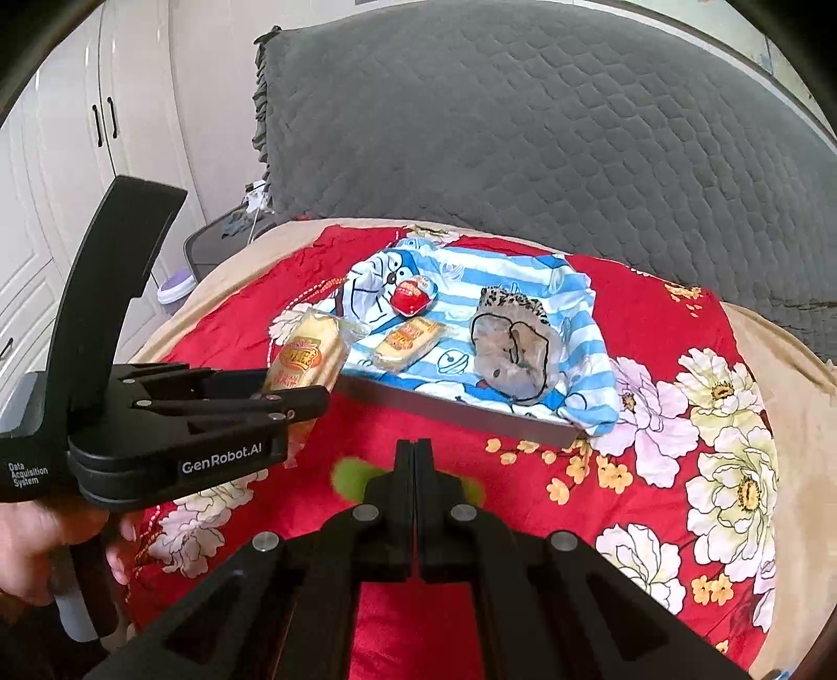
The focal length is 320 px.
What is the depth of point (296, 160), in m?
0.670
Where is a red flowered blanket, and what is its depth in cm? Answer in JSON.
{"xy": [673, 494], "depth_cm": 20.4}
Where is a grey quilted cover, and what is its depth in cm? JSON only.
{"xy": [570, 128], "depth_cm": 43.9}
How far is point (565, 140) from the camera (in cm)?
45.9
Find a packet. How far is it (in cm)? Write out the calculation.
Pixel: (417, 336)
Opposite edges: (397, 327), (419, 358)
Size in the image = √((419 - 397)² + (358 - 327)²) = 38 px
Actual size ≈ 4.4 cm
Distance = focal length × actual size / size in the image = 320 × 4.4 / 38 = 37.1 cm
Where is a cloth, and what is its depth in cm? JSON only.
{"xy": [582, 400], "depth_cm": 25.3}
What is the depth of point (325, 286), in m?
0.466
